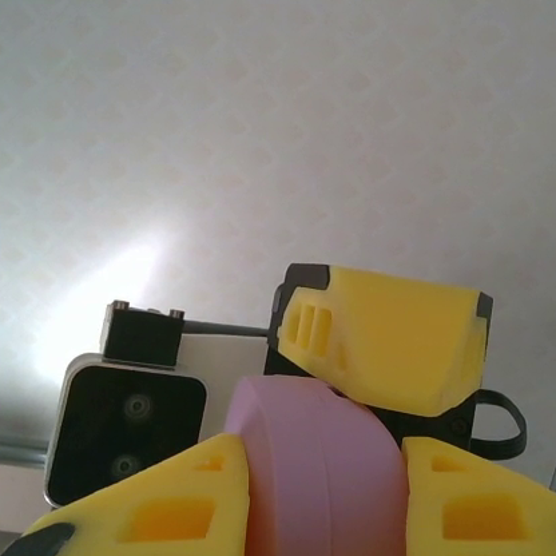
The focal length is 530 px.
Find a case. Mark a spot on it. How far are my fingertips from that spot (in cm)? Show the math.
Where the fingertips would meet: at (324, 465), depth ~ 9.3 cm
Case: at (314, 475), depth ~ 7.4 cm
Ahead = object depth - fingertip depth = 7.4 - 9.3 = -1.9 cm
Right of the fingertips ~ -0.1 cm
Down from the fingertips ~ -0.6 cm
Distance = sqrt(ahead**2 + right**2 + down**2) = sqrt((-1.9)**2 + (-0.1)**2 + (-0.6)**2) = 2.0 cm
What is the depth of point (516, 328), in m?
0.736
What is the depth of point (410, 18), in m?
0.610
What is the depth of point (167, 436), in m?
0.160
